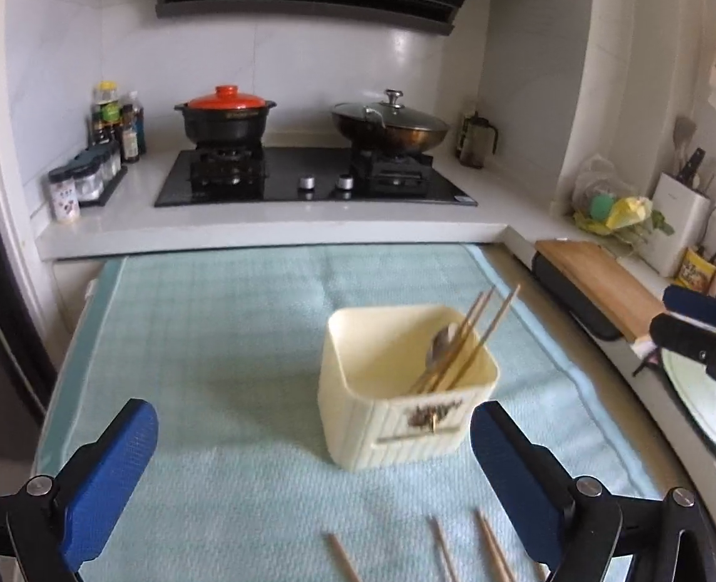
Operator: How much is the distance from the light blue towel @ column 222, row 350 to the wooden cutting board @ column 603, row 280?
(A) 28.4 in (B) 16.8 in
Robot: (A)
Operator: If I'm looking through this camera, how far away is the light blue towel @ column 222, row 350?
(A) 39.4 in (B) 76.7 in (C) 20.2 in
Robot: (C)
Operator: For my depth test, please say which of the red-lidded pot @ column 225, row 115 and the metal spoon @ column 444, row 342 is the farther object.
(A) the red-lidded pot (B) the metal spoon
Robot: (A)
Operator: please estimate depth for the surface at column 173, row 575
(A) 2.4 in (B) 4.9 in (C) 10.2 in
Robot: (C)
Operator: Along the viewing direction, how far away is the cream square holder @ column 402, row 387?
(A) 12.9 in (B) 43.2 in (C) 28.9 in (D) 19.3 in
Robot: (D)
